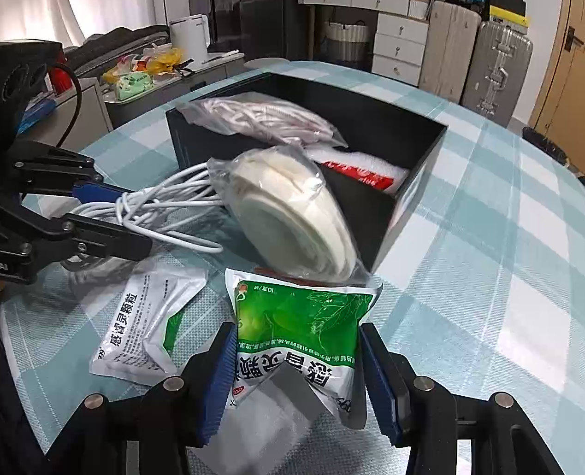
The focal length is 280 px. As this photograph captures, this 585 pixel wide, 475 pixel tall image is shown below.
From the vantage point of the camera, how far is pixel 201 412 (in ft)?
0.214

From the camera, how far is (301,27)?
1818mm

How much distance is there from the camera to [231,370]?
9.7 cm

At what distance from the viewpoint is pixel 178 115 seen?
17.6cm

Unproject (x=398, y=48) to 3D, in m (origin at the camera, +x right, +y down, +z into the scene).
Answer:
(0.675, -1.263, 1.460)

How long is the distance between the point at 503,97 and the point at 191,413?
1932 mm

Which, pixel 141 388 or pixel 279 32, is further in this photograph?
pixel 279 32

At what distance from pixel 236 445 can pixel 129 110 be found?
0.961m

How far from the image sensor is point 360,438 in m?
0.110

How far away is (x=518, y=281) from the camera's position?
0.561 feet

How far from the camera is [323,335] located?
0.354 ft

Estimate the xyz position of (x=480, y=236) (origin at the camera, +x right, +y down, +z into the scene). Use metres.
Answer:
(0.160, -0.004, 0.203)

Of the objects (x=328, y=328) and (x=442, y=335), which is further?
(x=442, y=335)

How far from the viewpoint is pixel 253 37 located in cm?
199.0

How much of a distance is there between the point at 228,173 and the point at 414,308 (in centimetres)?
13.2

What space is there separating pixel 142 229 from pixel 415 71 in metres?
1.963

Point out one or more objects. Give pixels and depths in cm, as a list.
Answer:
- bagged white roll [289, 214]: 12.1 cm
- grey packet [151, 324]: 13.6 cm
- green packet [303, 324]: 11.3 cm

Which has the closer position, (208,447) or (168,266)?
(208,447)
